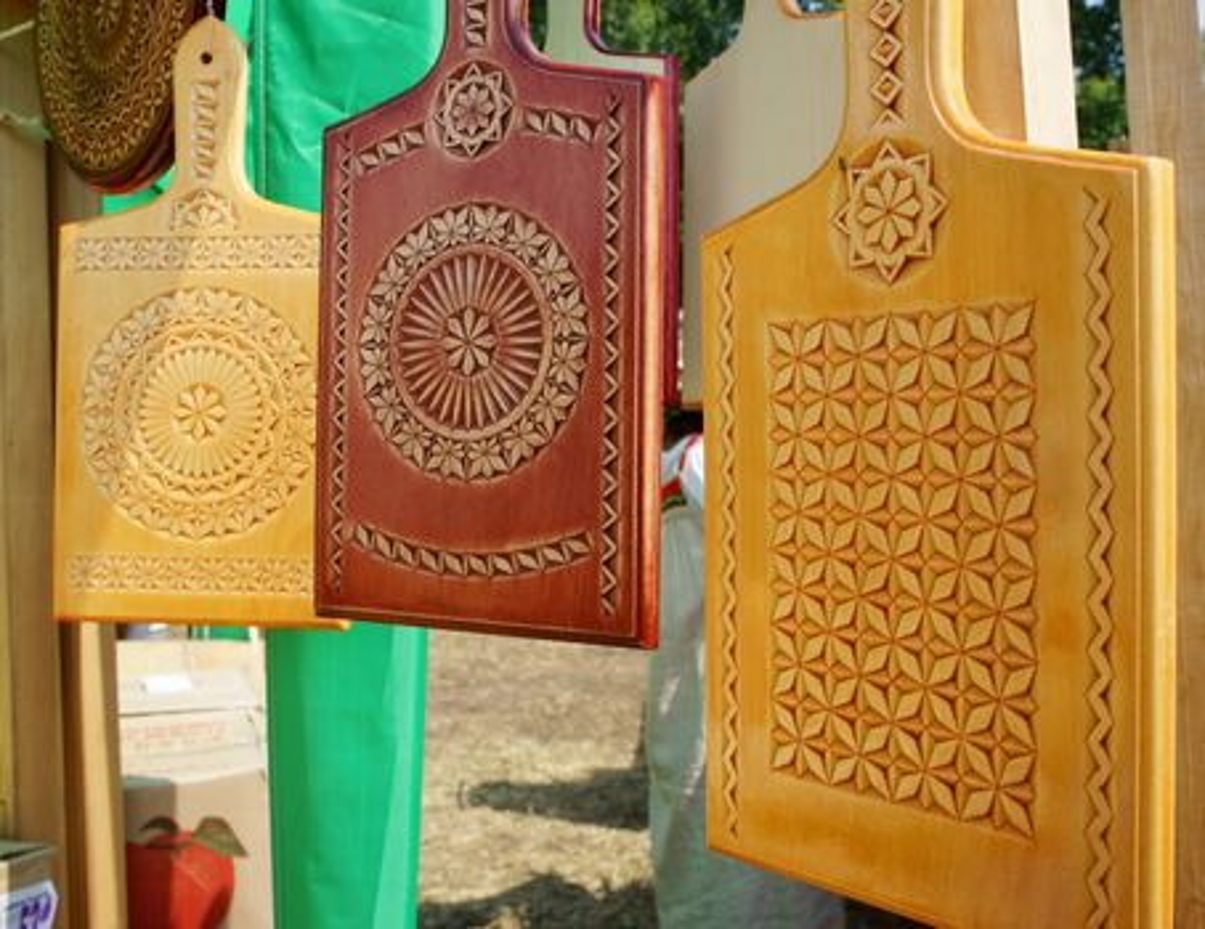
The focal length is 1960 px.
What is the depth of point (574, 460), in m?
0.87
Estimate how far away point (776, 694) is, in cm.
84.1
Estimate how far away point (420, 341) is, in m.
0.92
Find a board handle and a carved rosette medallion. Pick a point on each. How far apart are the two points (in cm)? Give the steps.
Board handle: at (211, 110), depth ≈ 106.3 cm
Carved rosette medallion: at (473, 343), depth ≈ 90.4 cm
Difference across the image ≈ 20.5 cm
Depth difference = 106.3 − 90.4 = 15.9 cm
Distance = √(difference across the image² + depth difference²) = √(20.5² + 15.9²) = 25.9 cm
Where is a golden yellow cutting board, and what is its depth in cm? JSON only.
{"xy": [192, 386], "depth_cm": 107.1}
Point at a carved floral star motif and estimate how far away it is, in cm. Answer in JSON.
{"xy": [890, 211], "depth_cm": 79.5}
